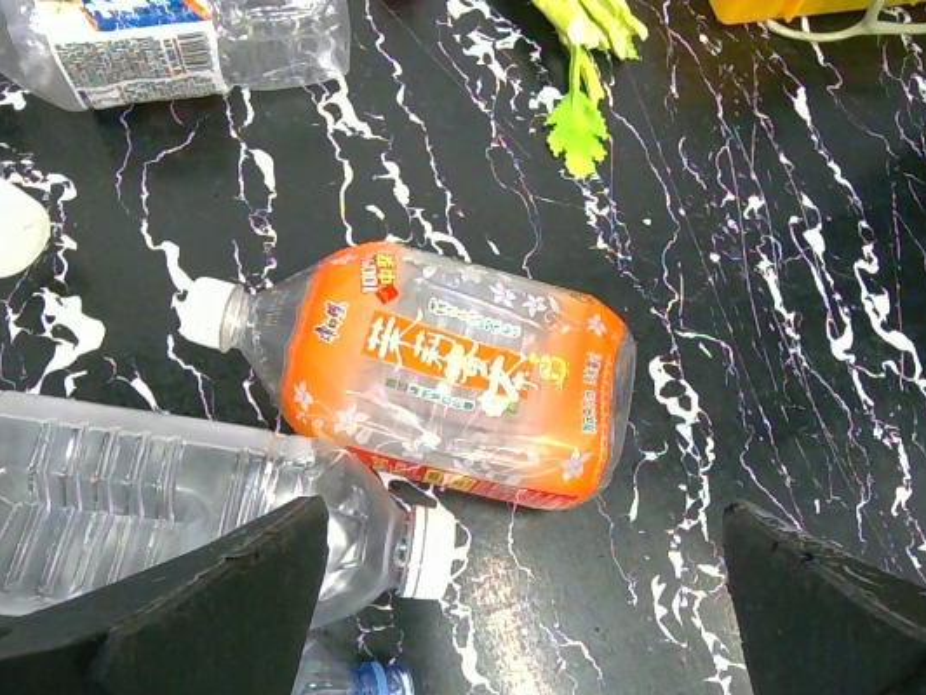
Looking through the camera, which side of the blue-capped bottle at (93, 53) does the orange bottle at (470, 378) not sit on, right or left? left
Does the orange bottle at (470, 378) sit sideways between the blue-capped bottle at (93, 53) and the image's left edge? no
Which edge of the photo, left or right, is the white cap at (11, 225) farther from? right
